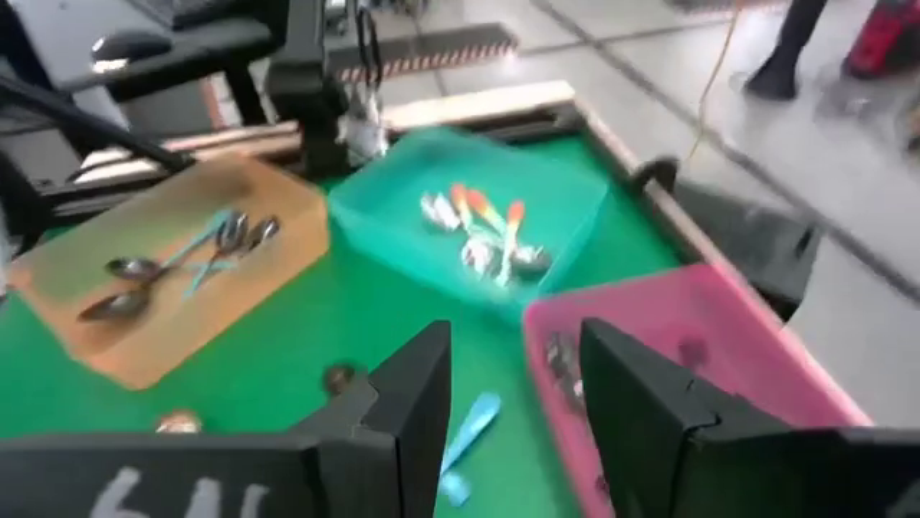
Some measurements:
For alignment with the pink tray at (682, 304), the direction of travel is right.
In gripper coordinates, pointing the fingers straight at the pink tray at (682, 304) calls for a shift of 19 cm to the right and 14 cm down.
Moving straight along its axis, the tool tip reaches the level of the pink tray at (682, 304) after 30 cm.
